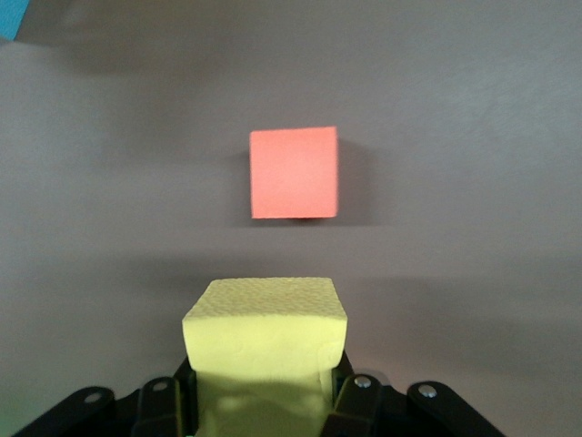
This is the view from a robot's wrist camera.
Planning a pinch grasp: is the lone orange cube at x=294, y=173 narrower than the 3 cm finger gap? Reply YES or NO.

NO

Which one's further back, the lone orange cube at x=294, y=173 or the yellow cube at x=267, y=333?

lone orange cube

